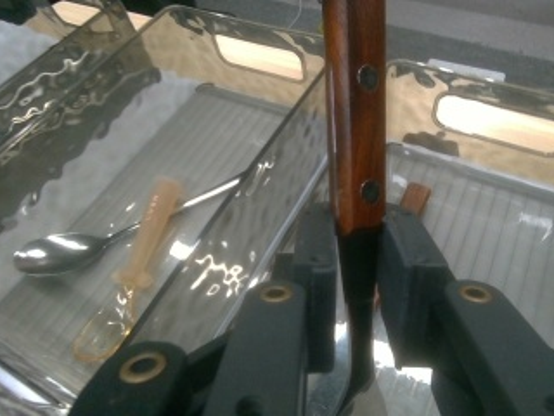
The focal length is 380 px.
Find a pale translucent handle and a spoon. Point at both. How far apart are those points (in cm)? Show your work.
Pale translucent handle: pixel (132, 276), depth: about 24.4 cm
Spoon: pixel (51, 255), depth: about 24.5 cm
Difference in the image plane: about 5.6 cm
Depth difference = 24.5 - 24.4 = 0.1 cm
Total distance = sqrt(difference in the image plane^2 + depth difference^2) = sqrt(5.6^2 + 0.1^2) = 5.6 cm
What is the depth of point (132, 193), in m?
0.294
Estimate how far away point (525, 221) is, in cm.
25.5
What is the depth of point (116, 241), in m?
0.271
